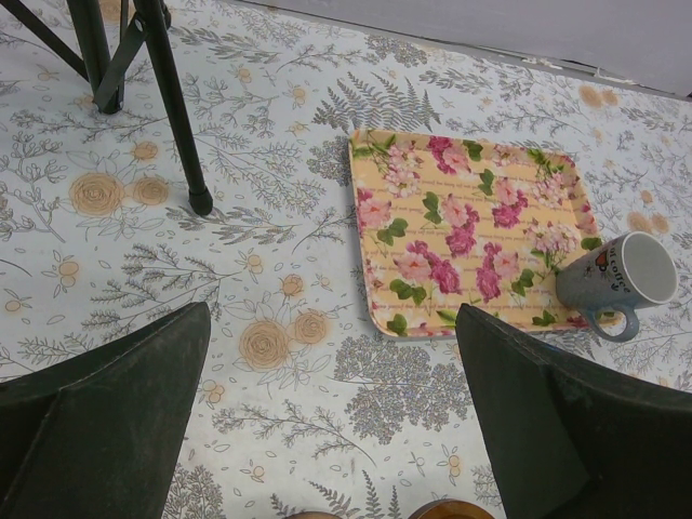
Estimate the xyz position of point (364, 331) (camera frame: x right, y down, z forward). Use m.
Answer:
(0.024, 0.059, 0.371)

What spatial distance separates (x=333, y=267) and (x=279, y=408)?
128mm

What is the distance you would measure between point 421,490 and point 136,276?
28.2cm

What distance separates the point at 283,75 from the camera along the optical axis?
0.442 m

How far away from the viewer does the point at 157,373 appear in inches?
4.15

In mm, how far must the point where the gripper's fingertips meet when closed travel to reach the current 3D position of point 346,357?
217

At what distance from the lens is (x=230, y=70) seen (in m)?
0.424

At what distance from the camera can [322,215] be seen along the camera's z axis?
15.67 inches

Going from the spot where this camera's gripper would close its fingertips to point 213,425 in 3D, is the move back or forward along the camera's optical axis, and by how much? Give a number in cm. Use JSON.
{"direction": "forward", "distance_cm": 15.9}

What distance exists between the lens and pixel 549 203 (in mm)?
492

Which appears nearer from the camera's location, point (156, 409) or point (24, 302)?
point (156, 409)

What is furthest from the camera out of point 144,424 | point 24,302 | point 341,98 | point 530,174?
point 530,174

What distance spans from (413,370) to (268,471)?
0.146 m

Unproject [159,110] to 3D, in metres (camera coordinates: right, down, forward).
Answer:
(-0.162, -0.139, 0.383)

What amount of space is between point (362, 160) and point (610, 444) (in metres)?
0.387

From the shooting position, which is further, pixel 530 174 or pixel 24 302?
pixel 530 174

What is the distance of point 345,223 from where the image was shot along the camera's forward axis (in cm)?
40.3

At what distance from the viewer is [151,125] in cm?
37.6

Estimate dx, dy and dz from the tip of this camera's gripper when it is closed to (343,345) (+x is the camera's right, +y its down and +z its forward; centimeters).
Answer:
(0.6, 5.2, 21.1)

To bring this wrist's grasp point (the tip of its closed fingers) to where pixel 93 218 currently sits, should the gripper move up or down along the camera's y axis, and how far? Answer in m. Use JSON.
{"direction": "up", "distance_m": 0.053}

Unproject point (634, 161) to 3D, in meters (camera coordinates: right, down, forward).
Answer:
(0.409, -0.140, 0.578)

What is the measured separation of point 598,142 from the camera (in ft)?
1.866

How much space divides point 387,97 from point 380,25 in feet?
0.413

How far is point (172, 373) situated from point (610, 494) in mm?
102

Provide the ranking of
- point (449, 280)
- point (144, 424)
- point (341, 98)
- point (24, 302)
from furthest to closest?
point (341, 98) → point (449, 280) → point (24, 302) → point (144, 424)

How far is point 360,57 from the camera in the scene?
485 mm

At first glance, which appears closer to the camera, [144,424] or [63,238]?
[144,424]
